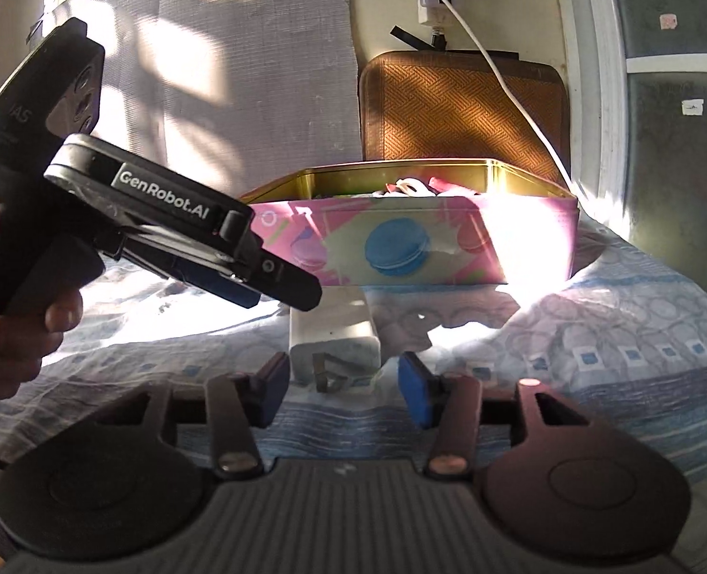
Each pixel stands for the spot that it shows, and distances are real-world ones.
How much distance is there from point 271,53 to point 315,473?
0.615 metres

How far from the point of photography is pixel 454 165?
0.516 meters

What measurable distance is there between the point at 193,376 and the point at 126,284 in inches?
7.84

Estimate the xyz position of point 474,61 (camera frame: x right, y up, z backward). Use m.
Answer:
(0.199, 0.360, -0.465)

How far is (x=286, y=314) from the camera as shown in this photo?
0.248 m

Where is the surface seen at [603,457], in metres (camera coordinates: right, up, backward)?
(0.048, -0.033, -0.050)

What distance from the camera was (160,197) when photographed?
0.301ft

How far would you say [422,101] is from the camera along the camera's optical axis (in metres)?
0.498

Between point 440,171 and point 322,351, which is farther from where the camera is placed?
point 440,171

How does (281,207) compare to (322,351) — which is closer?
(322,351)

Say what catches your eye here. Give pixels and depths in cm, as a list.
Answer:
- white block (334,337): 17.4 cm
- tin (446,256): 26.4 cm

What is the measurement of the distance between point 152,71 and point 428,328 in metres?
0.650

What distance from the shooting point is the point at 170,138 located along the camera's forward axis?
21.72 inches

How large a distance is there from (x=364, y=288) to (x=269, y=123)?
0.409 meters

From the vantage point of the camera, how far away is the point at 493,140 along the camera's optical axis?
1.708 feet

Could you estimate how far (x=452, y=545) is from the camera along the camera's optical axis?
0.039 metres

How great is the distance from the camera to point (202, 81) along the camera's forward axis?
505mm

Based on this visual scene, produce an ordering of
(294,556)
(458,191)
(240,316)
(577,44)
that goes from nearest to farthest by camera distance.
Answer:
1. (294,556)
2. (240,316)
3. (458,191)
4. (577,44)
